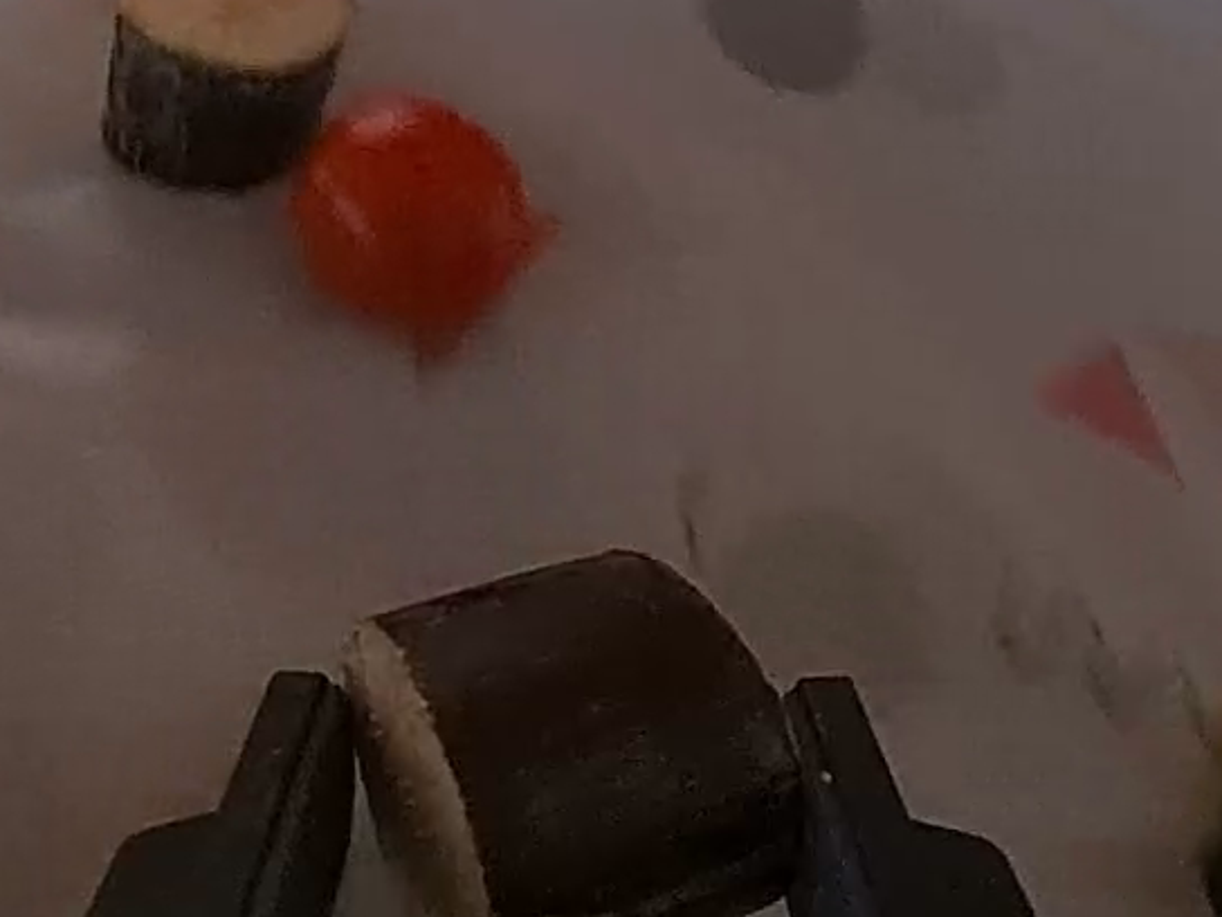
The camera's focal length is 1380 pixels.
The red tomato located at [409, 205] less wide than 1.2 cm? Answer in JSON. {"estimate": false}
